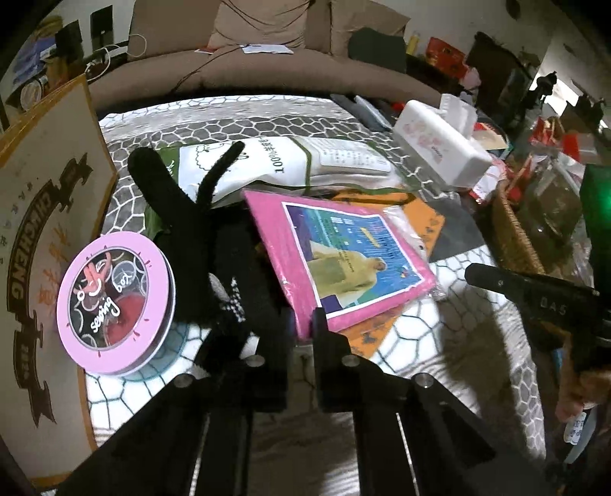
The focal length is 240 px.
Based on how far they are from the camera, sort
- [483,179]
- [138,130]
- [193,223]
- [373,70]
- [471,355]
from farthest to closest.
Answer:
[373,70] > [483,179] > [138,130] > [471,355] > [193,223]

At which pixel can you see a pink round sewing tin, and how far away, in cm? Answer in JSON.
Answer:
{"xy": [115, 301], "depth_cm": 11.5}

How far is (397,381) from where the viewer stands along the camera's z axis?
0.233 ft

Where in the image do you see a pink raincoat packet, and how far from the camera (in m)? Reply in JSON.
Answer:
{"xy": [344, 260], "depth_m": 0.166}

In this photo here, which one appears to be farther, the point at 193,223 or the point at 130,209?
the point at 130,209

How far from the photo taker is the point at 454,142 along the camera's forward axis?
27.3cm

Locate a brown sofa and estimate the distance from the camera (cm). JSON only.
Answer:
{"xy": [267, 69], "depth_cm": 66.1}

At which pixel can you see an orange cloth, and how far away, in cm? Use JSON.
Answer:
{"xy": [428, 218], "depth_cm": 26.4}

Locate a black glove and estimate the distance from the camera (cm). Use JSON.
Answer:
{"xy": [206, 244], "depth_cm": 14.7}

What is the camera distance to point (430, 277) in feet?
0.641

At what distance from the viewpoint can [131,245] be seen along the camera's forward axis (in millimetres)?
137

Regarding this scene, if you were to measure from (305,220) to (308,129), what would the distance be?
0.866ft

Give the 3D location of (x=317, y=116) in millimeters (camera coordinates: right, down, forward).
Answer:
(24, -262, 389)

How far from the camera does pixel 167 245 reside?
147 millimetres

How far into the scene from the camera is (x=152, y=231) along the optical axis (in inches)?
6.44

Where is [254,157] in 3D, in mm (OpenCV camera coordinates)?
(-45, -88, 193)

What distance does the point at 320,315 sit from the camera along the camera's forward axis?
119 millimetres

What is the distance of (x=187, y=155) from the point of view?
0.630ft

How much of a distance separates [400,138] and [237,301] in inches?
15.43

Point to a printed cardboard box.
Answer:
(42, 248)

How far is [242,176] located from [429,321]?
0.219 meters

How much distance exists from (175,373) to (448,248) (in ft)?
1.058

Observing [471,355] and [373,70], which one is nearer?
[471,355]
